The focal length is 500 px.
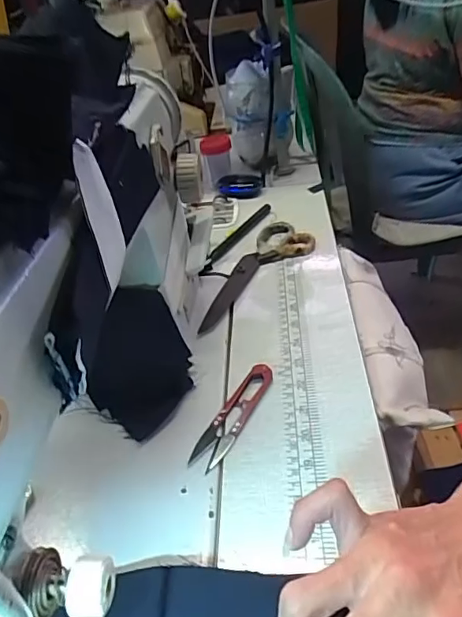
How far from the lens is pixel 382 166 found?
1136mm

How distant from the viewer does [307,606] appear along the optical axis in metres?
0.23

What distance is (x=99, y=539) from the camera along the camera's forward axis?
12.25 inches

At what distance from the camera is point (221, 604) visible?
27.8 cm

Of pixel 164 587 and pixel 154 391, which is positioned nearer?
pixel 164 587

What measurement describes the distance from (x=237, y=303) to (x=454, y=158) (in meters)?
0.81

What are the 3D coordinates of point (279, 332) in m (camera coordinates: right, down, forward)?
(0.045, 0.022, 0.464)

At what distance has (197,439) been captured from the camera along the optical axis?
377 mm

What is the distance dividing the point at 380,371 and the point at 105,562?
310 mm

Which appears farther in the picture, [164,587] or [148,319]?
[148,319]

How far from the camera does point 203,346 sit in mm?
452

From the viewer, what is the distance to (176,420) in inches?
15.40

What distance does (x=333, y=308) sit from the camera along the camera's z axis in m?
0.49

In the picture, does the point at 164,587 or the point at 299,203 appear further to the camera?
the point at 299,203

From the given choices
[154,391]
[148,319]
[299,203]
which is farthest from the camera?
[299,203]

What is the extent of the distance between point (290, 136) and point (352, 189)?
1.519ft

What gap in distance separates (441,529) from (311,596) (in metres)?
0.08

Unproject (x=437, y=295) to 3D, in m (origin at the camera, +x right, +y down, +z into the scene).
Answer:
(0.724, -0.046, 1.771)

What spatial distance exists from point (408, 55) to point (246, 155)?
50.1cm

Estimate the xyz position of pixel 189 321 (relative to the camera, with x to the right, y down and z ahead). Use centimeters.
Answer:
(-3.9, 1.2, 47.2)

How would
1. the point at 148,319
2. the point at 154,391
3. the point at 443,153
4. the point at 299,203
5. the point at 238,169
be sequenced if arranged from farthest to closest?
the point at 443,153 > the point at 238,169 > the point at 299,203 > the point at 154,391 > the point at 148,319

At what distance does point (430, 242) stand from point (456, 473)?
23.88 inches

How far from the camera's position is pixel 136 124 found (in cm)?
38.6
